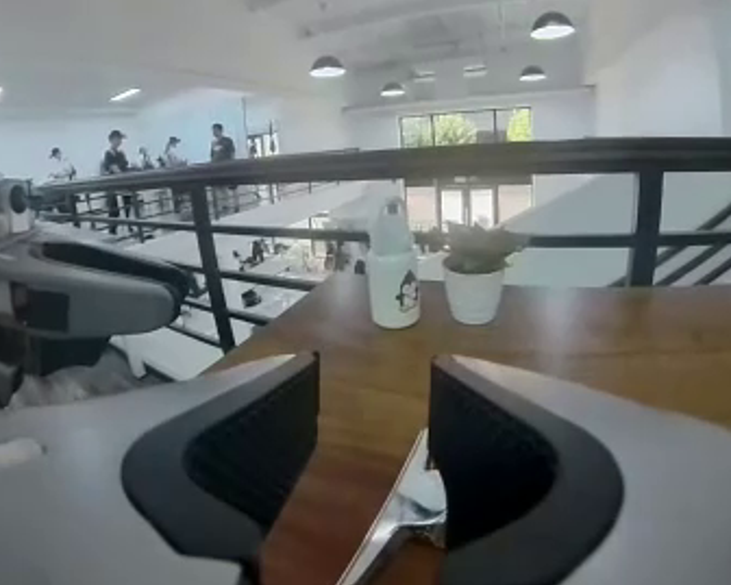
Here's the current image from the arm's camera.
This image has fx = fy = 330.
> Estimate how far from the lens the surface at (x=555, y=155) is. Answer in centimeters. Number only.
61.5
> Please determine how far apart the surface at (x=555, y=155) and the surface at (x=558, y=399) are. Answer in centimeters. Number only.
72.3
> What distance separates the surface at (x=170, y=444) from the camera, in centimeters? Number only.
5.5
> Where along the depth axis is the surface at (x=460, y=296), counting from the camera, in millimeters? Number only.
530
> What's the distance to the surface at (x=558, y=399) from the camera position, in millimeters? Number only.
80
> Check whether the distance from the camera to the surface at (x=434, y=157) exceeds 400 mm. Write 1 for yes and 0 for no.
1
